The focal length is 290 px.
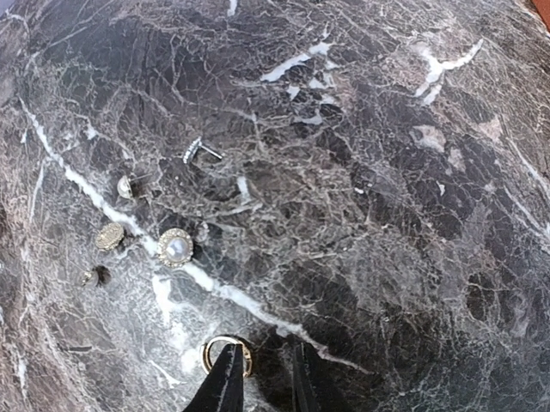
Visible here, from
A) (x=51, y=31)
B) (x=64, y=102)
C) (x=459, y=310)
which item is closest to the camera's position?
(x=459, y=310)

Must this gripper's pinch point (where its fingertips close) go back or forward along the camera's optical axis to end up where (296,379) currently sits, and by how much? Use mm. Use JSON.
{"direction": "back", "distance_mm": 24}

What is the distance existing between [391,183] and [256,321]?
0.246ft

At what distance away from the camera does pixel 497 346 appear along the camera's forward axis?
0.087 meters

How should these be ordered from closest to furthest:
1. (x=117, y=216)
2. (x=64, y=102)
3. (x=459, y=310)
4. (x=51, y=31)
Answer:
1. (x=459, y=310)
2. (x=117, y=216)
3. (x=64, y=102)
4. (x=51, y=31)

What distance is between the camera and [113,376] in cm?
10.8

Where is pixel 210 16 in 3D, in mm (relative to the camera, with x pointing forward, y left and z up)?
(144, 33, 110)

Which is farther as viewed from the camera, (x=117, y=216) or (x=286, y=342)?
(x=117, y=216)

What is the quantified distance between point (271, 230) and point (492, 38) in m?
0.168

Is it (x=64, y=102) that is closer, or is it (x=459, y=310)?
(x=459, y=310)

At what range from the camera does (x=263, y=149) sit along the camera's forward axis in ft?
0.394

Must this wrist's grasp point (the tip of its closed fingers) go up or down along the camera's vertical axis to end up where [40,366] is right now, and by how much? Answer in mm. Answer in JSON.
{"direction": "down", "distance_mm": 37}

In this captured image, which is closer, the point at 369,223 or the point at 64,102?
the point at 369,223

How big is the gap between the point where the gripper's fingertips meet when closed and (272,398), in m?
0.023

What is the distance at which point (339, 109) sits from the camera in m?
0.119

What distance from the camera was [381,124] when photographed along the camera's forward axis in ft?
0.378

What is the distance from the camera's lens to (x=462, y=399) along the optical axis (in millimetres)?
85

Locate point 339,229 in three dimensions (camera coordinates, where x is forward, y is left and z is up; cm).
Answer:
(10.9, -2.7, -0.9)

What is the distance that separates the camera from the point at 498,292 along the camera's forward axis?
0.092 m

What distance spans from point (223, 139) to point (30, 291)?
13.8cm

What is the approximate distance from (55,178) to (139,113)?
0.207 ft

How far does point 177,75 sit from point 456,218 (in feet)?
0.480

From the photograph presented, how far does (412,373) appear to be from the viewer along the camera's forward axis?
9.2 centimetres

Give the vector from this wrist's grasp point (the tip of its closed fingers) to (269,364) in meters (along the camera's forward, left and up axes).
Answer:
(0.008, -0.001, -0.008)

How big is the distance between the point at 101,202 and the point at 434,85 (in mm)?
168

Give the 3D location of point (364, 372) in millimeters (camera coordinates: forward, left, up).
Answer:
(95, -37, -63)

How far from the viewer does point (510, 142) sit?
10.4cm
